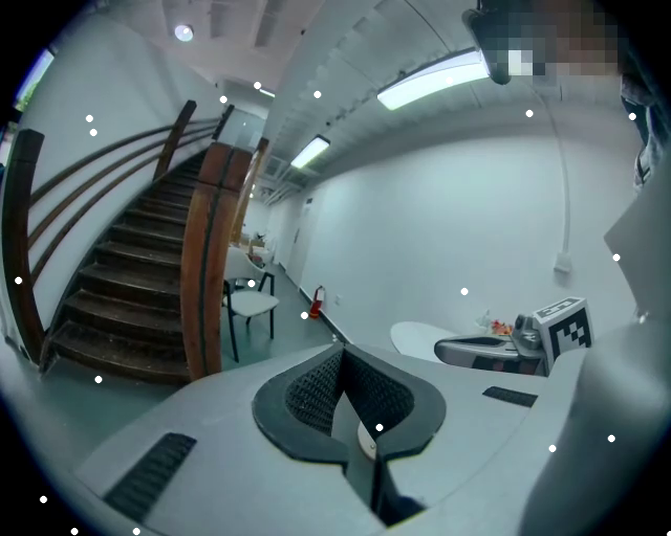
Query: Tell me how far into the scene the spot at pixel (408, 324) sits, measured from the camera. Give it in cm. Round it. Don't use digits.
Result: eighty centimetres
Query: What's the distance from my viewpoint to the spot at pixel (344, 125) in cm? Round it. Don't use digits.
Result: one hundred seventy centimetres
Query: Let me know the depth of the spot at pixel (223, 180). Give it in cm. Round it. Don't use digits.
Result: forty-one centimetres
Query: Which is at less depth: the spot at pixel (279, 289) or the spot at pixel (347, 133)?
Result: the spot at pixel (347, 133)
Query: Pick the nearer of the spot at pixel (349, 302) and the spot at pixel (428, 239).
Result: the spot at pixel (428, 239)
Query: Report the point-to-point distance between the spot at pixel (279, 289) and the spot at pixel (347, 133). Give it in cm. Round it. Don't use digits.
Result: two hundred seventy-seven centimetres
